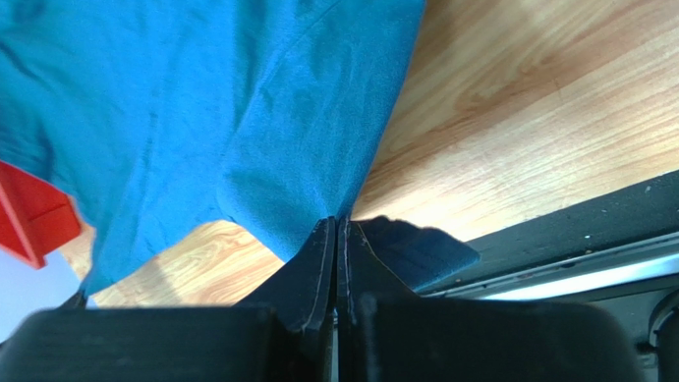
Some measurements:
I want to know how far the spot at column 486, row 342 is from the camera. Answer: About 32 millimeters from the camera.
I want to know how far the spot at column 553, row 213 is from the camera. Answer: About 238 millimeters from the camera.
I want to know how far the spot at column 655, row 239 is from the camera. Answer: About 224 millimeters from the camera.
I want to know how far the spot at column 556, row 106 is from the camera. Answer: About 207 millimeters from the camera.
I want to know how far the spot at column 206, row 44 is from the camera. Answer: About 298 millimeters from the camera.
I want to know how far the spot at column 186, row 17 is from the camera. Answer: About 297 millimeters from the camera.
